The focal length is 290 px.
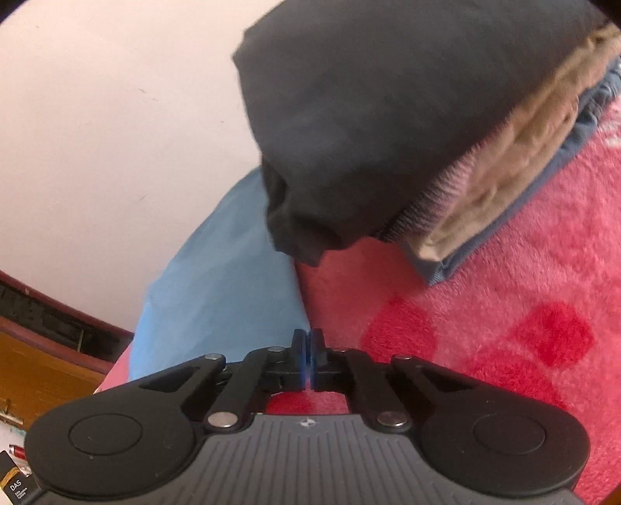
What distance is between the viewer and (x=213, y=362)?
0.278ft

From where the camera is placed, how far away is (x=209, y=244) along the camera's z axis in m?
0.301

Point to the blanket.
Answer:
(505, 311)

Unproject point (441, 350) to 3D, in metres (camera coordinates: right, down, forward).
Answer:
(0.066, 0.042, 0.130)

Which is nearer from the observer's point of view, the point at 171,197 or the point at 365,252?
the point at 365,252

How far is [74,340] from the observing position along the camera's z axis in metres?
1.892

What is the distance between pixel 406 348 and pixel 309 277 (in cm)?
8.6

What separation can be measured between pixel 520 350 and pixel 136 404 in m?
0.148

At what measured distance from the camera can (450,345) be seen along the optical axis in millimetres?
128

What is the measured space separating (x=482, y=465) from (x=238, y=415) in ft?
0.181

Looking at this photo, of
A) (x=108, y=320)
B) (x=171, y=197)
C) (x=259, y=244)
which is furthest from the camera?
(x=108, y=320)

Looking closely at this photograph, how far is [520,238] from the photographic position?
4.66 inches

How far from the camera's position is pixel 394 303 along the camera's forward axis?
0.156 meters

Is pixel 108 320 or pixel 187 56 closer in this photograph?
pixel 187 56

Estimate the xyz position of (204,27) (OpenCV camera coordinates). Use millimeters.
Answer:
(-314, -721, 610)

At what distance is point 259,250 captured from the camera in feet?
0.762

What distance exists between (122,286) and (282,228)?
56.26 inches

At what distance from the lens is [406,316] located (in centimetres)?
15.0
